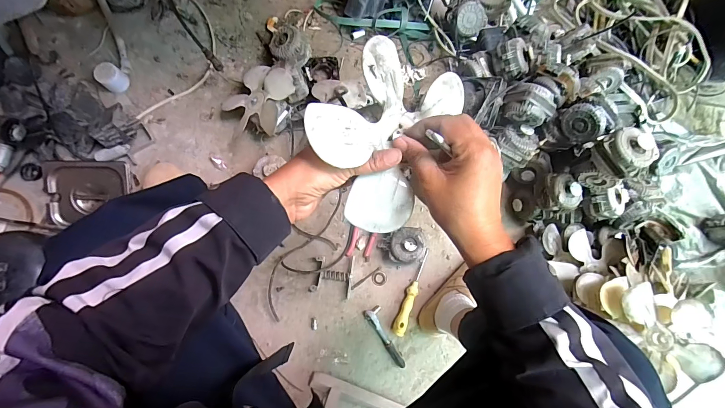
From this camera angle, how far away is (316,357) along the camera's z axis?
73.6 cm

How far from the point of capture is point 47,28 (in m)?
0.75

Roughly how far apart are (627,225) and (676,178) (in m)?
0.24

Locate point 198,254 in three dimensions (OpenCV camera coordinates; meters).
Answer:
(-0.133, 0.041, 0.271)

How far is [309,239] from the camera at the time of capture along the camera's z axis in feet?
2.55

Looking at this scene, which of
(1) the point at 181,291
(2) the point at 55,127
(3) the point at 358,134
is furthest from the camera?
(2) the point at 55,127

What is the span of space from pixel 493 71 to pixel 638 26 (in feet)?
1.56

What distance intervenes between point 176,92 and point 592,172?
924mm

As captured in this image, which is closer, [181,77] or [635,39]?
[181,77]

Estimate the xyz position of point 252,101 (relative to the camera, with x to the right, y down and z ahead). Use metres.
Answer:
(-0.239, -0.223, 0.724)

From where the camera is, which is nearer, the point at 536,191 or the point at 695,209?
the point at 536,191

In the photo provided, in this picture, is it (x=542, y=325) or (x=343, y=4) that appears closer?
(x=542, y=325)

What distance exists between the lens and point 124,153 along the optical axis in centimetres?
73.3

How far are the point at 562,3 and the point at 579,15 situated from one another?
2.56 inches

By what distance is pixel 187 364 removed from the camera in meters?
0.34

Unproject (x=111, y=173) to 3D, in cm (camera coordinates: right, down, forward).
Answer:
(-54.3, -6.6, 72.1)

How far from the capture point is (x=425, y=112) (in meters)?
0.34

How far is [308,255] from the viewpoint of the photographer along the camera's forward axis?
765mm

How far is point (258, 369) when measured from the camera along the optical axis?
37.0cm

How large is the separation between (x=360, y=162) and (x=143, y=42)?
777mm

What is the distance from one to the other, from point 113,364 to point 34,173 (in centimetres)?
74.1

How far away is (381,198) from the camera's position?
33.9 cm

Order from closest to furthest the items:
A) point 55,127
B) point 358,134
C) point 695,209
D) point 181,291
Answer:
point 181,291 < point 358,134 < point 55,127 < point 695,209
